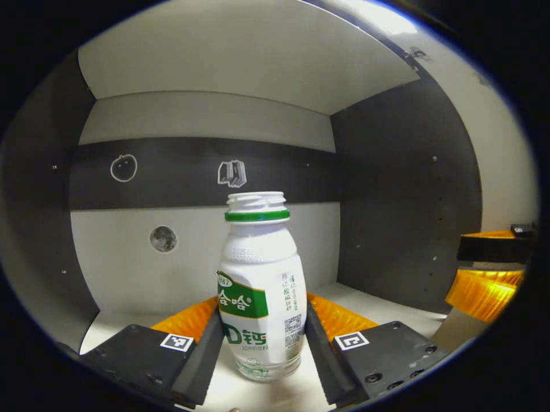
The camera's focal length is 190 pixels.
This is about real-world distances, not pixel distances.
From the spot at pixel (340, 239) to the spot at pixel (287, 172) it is 19.8 centimetres.
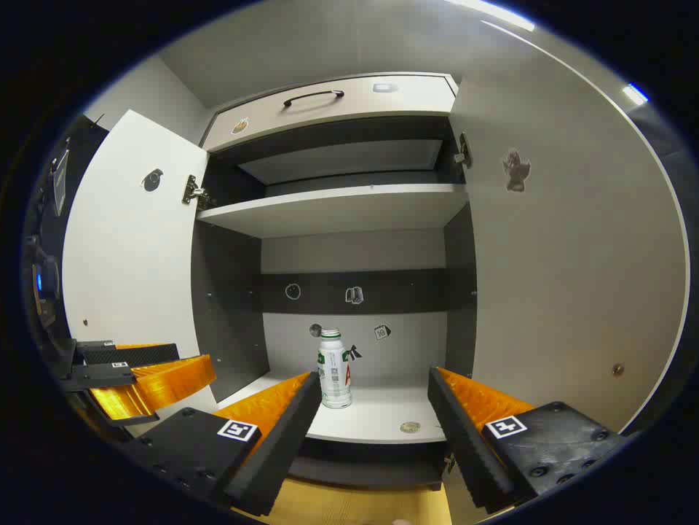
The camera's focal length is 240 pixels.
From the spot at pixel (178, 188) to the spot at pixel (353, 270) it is 43.6 centimetres.
